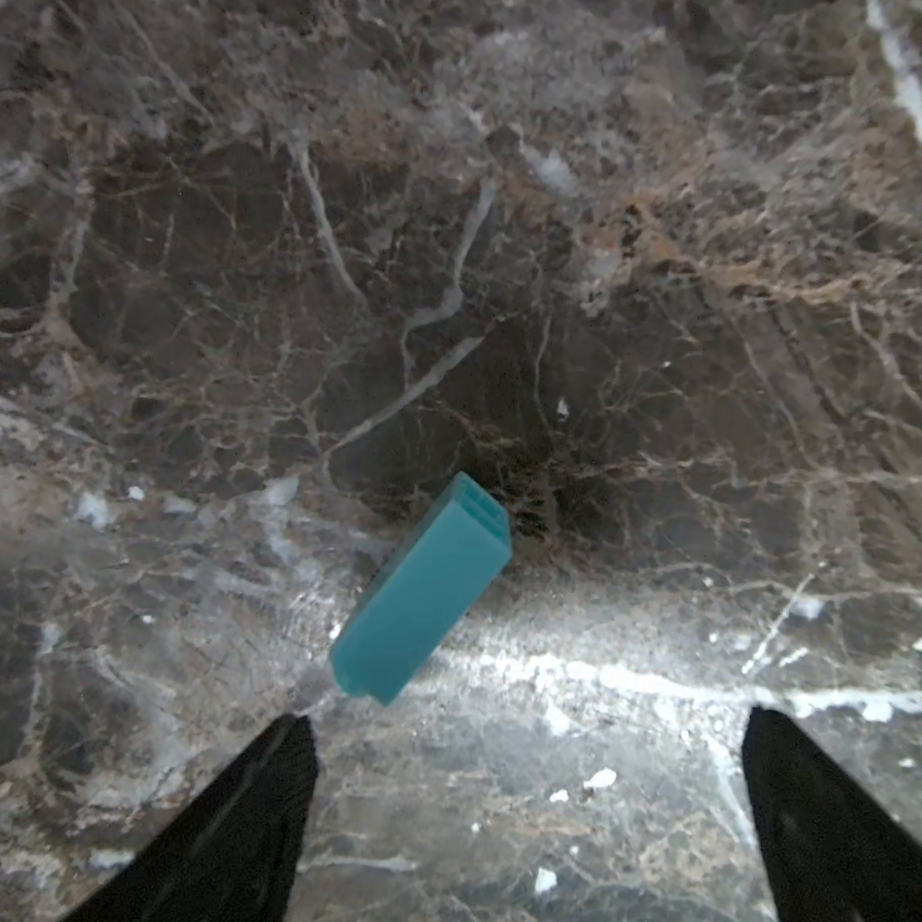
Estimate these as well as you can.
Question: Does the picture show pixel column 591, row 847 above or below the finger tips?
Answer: below

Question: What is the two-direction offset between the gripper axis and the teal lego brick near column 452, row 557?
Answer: 1.3 centimeters left, 2.2 centimeters up

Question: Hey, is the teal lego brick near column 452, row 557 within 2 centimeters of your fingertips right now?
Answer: no

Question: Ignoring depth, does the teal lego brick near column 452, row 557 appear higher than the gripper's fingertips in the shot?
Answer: yes

